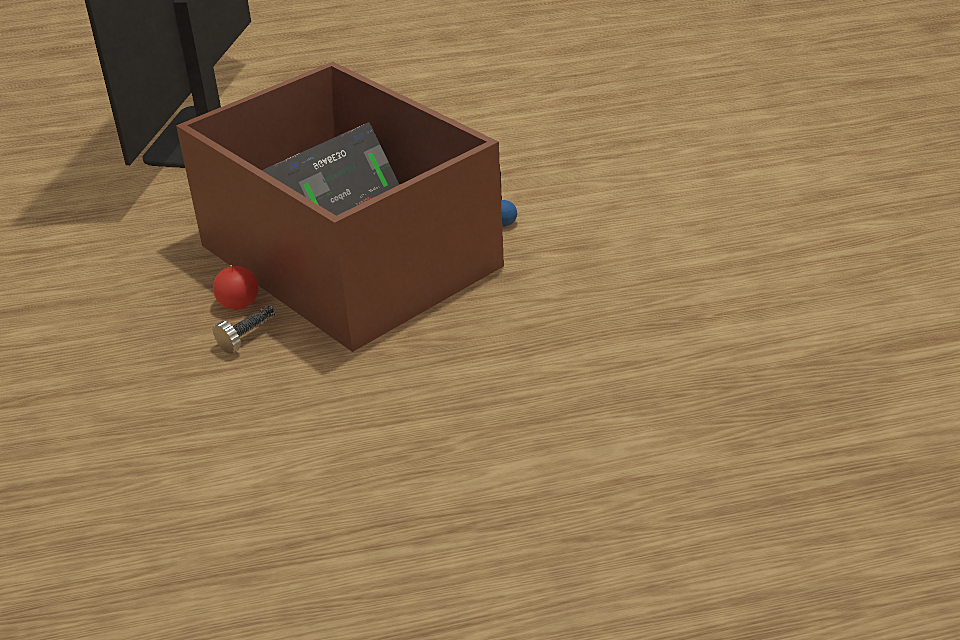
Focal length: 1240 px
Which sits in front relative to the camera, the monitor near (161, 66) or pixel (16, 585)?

pixel (16, 585)

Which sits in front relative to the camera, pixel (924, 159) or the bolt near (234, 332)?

bolt near (234, 332)

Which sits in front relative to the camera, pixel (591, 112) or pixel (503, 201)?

pixel (503, 201)

